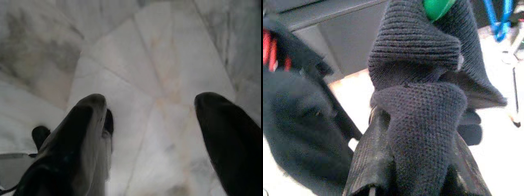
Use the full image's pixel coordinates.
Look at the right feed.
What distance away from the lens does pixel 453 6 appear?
6.3cm

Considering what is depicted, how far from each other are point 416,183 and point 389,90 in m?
0.033

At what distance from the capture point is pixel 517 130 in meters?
0.854

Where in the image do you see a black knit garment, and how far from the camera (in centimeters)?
[422, 123], 5.4 centimeters

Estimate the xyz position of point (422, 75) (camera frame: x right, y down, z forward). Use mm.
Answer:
(10, -8, 61)

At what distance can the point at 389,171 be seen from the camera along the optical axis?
0.178 feet

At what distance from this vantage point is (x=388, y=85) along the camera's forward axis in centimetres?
6.9

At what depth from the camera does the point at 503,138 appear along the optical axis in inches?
32.99

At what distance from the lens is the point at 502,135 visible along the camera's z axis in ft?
2.780

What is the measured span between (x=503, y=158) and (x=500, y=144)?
6.5cm

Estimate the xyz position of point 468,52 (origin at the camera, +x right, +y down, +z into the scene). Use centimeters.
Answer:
(3.1, -1.9, 7.0)

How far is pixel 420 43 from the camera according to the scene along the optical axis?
0.184 feet

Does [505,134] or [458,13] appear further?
[505,134]

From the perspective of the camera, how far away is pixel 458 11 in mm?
63

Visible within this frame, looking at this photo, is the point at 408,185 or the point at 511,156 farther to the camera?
the point at 511,156

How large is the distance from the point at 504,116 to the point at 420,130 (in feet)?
3.393

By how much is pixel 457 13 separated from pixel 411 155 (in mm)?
55
